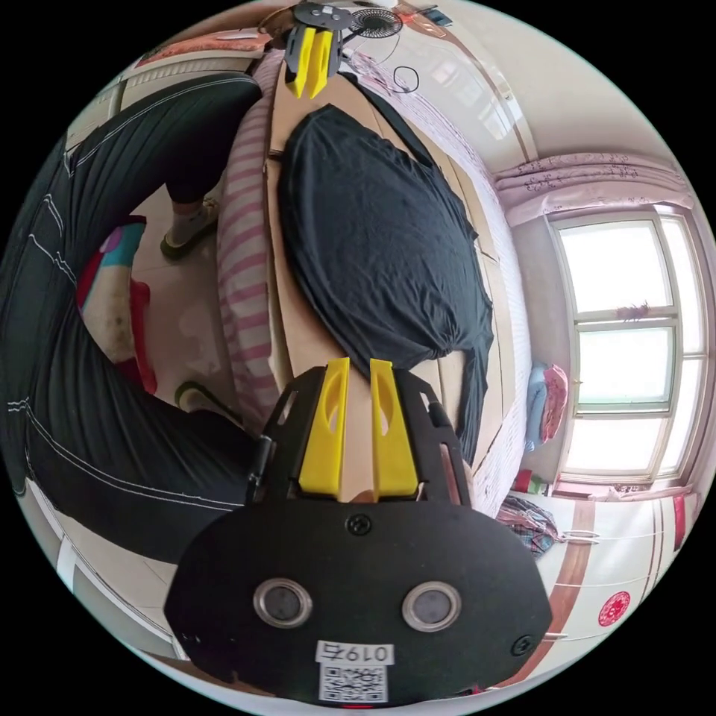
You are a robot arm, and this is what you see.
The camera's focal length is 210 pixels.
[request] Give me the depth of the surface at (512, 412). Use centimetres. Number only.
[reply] 137
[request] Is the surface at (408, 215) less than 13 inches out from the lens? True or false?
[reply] false
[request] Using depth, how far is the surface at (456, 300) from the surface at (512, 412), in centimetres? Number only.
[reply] 132
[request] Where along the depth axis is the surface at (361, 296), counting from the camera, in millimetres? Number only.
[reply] 377
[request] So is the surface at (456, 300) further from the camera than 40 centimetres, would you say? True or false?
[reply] true
